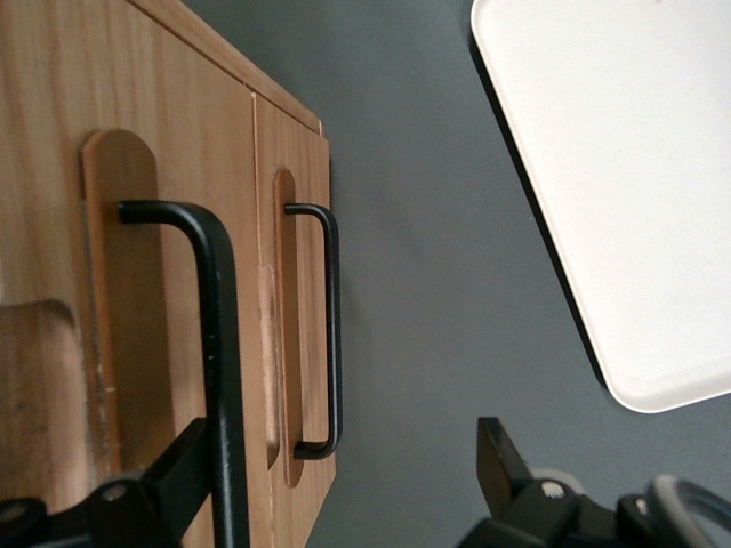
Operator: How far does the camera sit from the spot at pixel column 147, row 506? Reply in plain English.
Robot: Its depth is about 9.1 cm.
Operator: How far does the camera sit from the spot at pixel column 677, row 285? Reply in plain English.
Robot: Its depth is about 36.3 cm.
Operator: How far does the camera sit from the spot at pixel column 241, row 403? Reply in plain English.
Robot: Its depth is about 14.1 cm.
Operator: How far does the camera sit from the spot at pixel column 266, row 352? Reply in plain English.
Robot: Its depth is about 25.3 cm.
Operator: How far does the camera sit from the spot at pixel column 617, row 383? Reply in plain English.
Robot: Its depth is about 38.2 cm.
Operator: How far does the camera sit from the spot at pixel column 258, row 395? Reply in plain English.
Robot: Its depth is about 23.9 cm.
